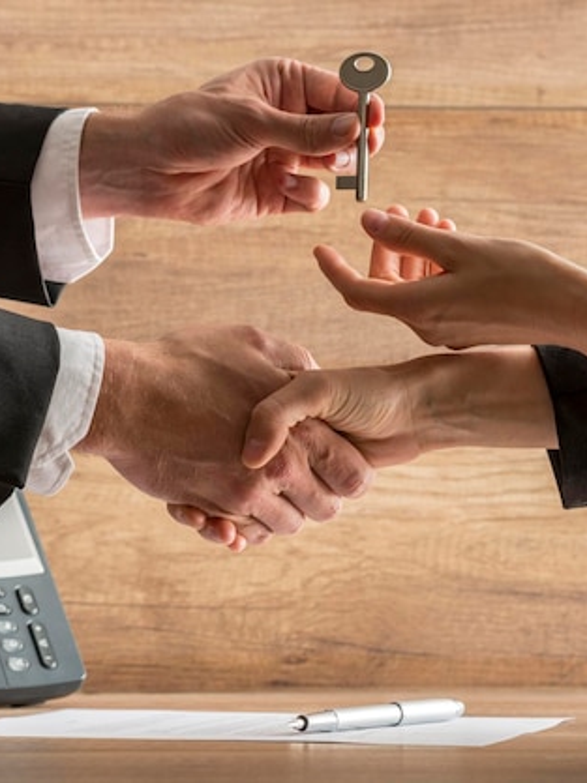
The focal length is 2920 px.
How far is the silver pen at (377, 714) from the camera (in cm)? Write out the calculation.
Edges: (290, 725), (464, 707)
Actual span across the line of sight ≈ 9.3 cm
Span in pixels = √((464 - 290)² + (725 - 707)²) = 175 px
Depth = focal length · actual span / span in pixels = 2920 · 9.3 / 175 = 155.2 cm
